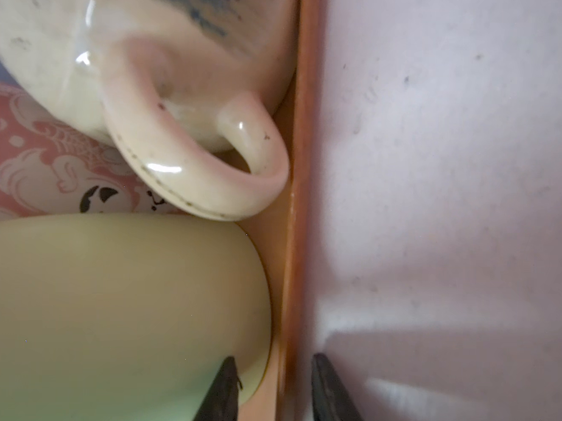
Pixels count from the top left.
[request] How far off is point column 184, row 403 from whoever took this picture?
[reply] It's roughly 83mm from the lens.
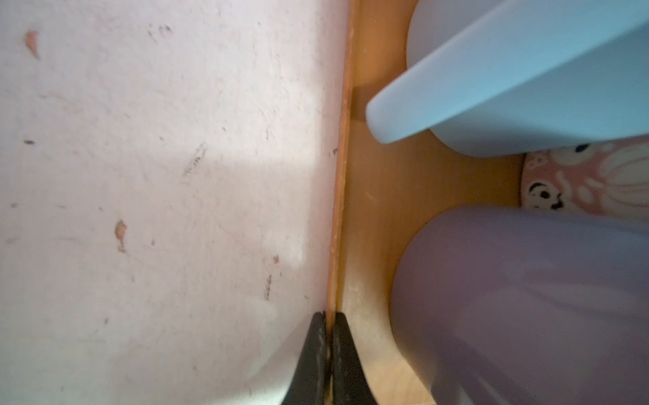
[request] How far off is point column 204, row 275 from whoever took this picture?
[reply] It's roughly 89mm from the lens.
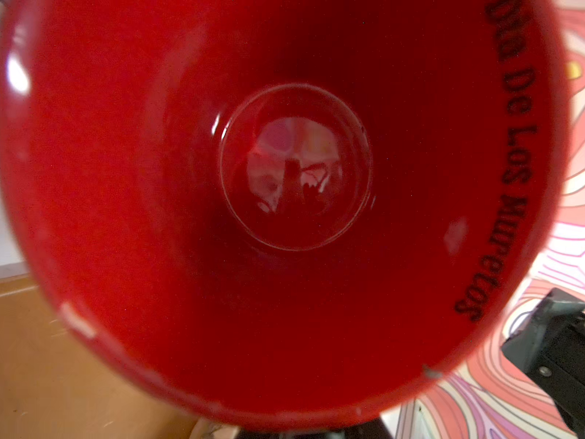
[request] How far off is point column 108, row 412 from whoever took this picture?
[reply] It's roughly 203mm from the lens.
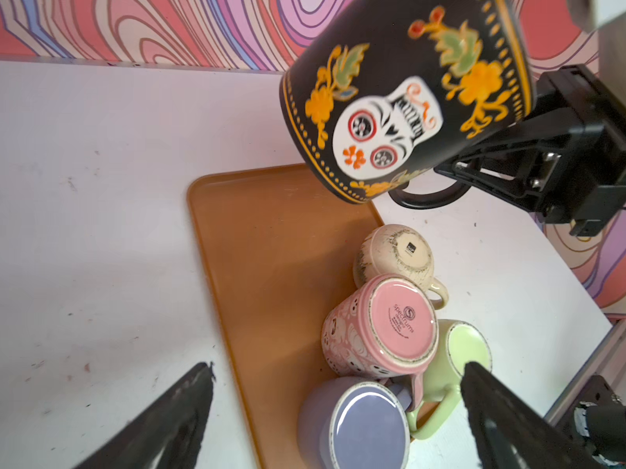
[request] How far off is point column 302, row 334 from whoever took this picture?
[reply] It's roughly 321mm from the lens.
